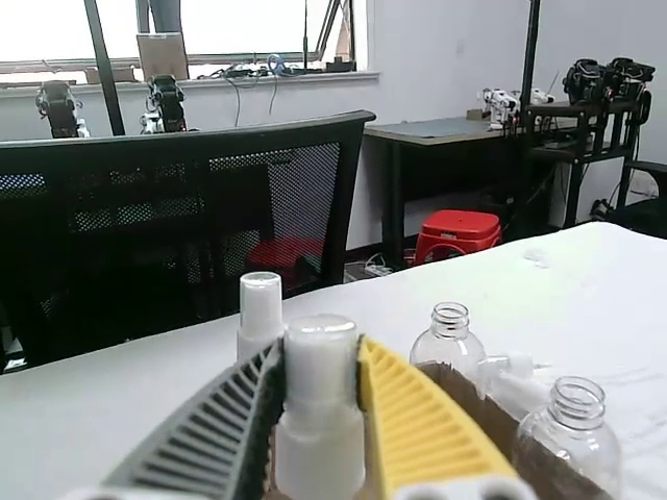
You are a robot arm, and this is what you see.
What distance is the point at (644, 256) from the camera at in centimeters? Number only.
53.6
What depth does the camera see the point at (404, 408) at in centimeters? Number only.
10.1
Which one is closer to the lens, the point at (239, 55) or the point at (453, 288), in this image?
point at (453, 288)
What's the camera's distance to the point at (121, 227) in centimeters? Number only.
53.3
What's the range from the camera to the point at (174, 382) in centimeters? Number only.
40.1
